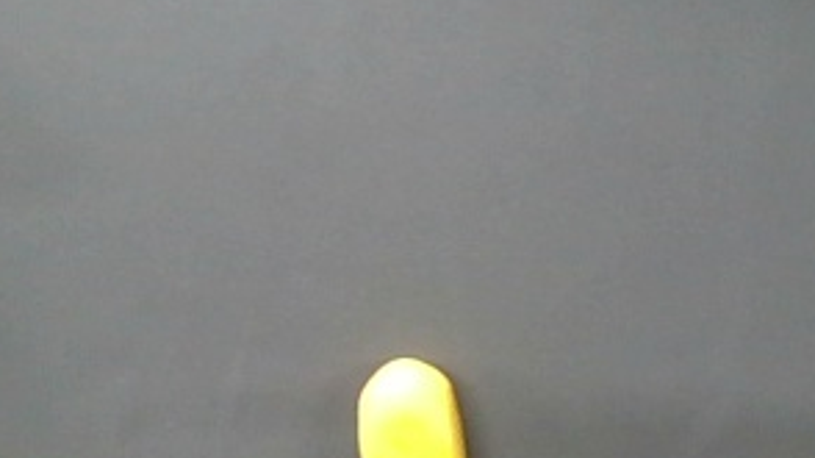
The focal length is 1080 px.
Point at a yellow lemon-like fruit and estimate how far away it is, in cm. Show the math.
Pixel: (408, 417)
Opposite edges: (358, 442), (464, 442)
Apparent span = 464 - 358 = 106 px
Physical span ≈ 5.1 cm
Depth = focal length * physical span / apparent span = 1080 * 5.1 / 106 = 52.0 cm
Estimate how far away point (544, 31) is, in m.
0.519
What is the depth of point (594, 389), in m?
0.549
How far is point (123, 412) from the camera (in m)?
0.555
